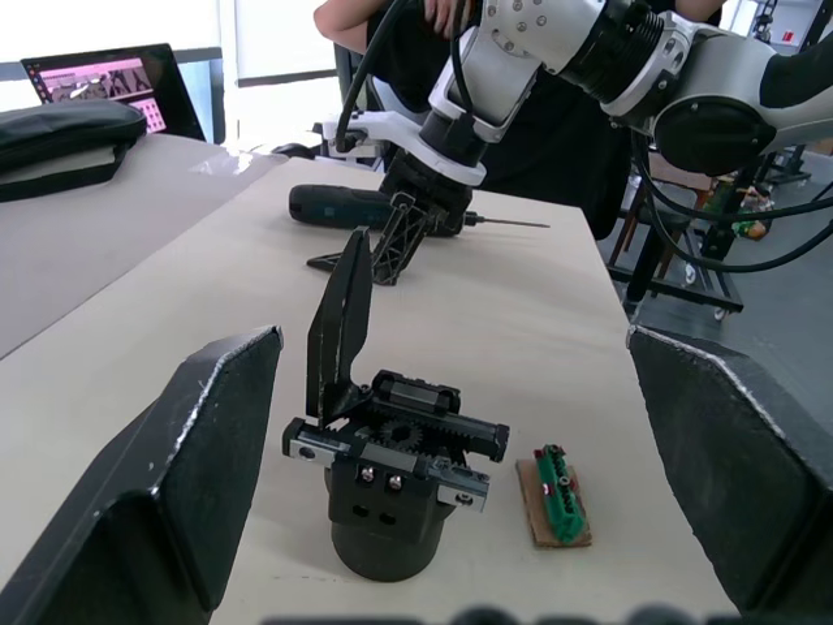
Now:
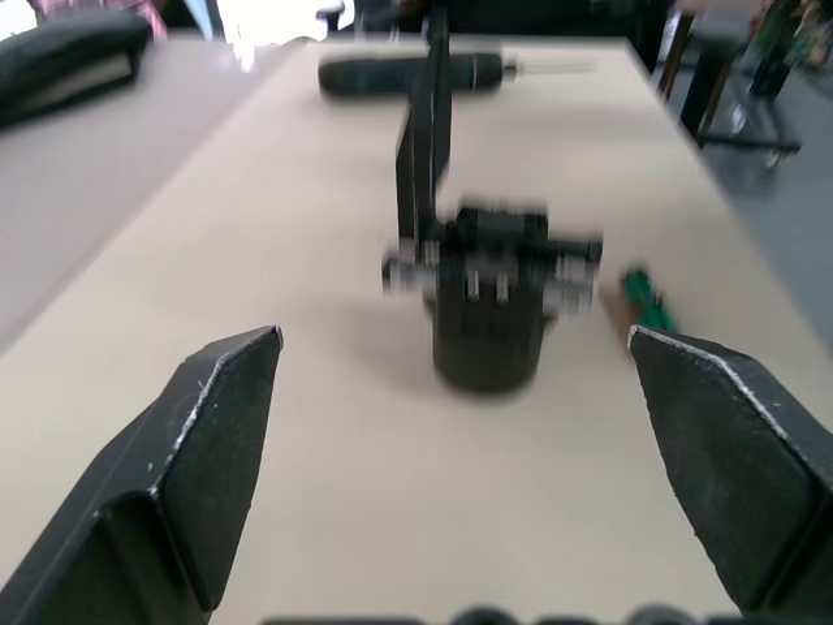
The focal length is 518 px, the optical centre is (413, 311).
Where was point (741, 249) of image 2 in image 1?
hidden
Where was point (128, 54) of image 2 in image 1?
[115, 144]
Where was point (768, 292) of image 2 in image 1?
hidden
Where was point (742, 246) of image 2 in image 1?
hidden
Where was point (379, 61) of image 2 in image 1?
[350, 195]
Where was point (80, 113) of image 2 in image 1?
[49, 196]
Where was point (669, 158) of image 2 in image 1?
[604, 330]
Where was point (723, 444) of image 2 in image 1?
on the gripper
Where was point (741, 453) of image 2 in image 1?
on the gripper
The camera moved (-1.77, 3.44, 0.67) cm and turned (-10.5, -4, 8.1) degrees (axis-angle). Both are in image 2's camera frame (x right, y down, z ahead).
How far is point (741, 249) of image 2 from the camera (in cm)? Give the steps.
In image 1: hidden, so can't triangulate
Estimated depth: about 30.2 cm
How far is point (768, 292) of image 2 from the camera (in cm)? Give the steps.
In image 1: hidden, so can't triangulate
Estimated depth: about 27.2 cm
